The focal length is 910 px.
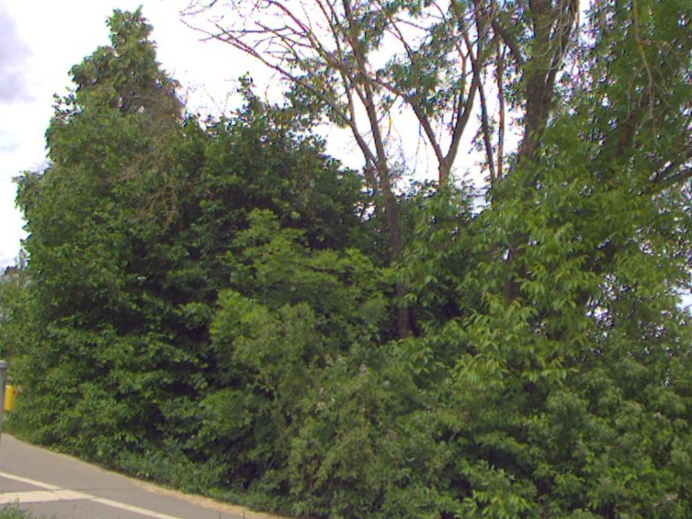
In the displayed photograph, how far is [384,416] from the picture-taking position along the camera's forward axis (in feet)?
34.6

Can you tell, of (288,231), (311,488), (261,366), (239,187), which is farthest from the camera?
(239,187)

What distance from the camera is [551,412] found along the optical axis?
11896mm

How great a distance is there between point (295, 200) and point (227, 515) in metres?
5.28

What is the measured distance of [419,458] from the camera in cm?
1039

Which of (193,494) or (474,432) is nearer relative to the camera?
(474,432)

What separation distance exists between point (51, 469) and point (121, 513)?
9.46ft

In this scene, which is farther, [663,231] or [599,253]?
[663,231]

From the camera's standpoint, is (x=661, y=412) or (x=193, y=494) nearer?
(x=661, y=412)

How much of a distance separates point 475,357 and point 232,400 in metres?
3.31

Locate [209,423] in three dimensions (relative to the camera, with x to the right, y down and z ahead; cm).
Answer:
(-188, 216, 1222)

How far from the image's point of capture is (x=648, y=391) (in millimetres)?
10229

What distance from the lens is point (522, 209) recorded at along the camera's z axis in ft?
39.3

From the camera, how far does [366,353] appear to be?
36.5ft

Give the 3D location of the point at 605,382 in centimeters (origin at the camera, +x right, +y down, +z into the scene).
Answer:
(294, 135, 1026)

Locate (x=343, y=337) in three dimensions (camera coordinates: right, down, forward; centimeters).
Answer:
(-4, 102, 1220)

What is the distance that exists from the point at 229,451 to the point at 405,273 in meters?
3.62

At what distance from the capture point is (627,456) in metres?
9.96

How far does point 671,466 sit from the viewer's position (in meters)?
10.0

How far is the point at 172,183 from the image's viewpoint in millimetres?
13771

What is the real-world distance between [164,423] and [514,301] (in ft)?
17.8

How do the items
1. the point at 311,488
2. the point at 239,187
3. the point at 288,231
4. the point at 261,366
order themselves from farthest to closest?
1. the point at 239,187
2. the point at 288,231
3. the point at 311,488
4. the point at 261,366

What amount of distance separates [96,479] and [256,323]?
10.1 feet
